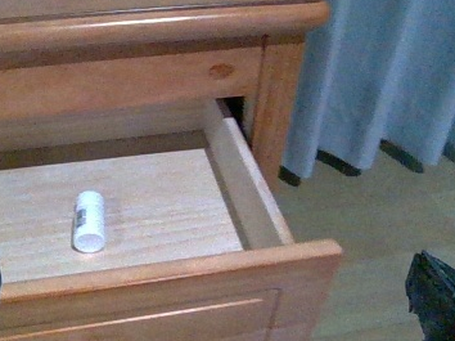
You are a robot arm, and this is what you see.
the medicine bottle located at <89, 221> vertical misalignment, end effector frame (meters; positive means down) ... 0.21
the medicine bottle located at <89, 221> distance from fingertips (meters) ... 0.37
